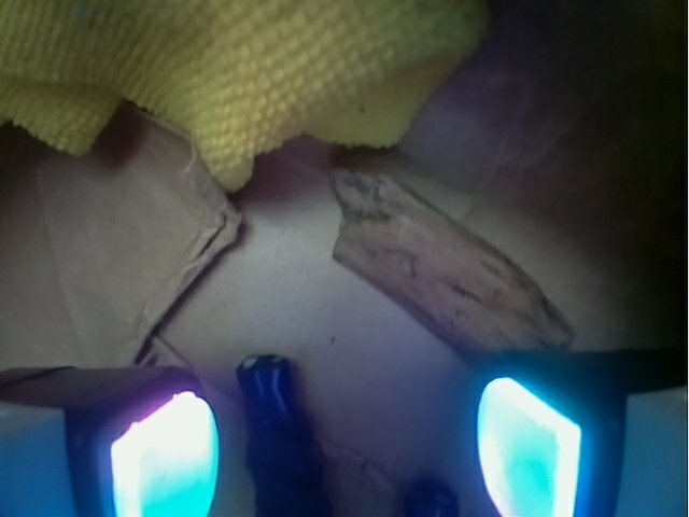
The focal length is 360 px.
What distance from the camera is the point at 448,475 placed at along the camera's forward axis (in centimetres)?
8.0

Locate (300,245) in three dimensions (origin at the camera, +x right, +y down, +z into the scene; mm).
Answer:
(-6, -5, 85)

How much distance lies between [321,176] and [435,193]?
27 mm

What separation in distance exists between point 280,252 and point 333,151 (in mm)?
27

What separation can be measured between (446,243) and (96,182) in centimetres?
8.7

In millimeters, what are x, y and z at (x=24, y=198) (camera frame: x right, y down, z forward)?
(-83, -18, 90)

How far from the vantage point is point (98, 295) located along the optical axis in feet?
0.289

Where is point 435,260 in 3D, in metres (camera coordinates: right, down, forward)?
(0.022, -0.001, 0.071)

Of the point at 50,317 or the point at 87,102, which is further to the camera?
the point at 50,317

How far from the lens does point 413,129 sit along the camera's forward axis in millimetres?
78

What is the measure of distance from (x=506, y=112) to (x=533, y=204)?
21 millimetres

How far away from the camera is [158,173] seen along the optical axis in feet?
0.284

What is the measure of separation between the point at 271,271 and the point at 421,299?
0.035m

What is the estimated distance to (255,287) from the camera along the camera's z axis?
0.281 ft

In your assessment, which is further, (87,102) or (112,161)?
(112,161)

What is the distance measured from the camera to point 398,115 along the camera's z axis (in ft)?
0.227

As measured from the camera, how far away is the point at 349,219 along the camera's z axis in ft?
0.264

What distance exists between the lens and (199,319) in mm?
87

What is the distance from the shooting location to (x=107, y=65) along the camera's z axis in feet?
0.188

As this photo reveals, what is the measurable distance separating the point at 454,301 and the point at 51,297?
0.100 meters
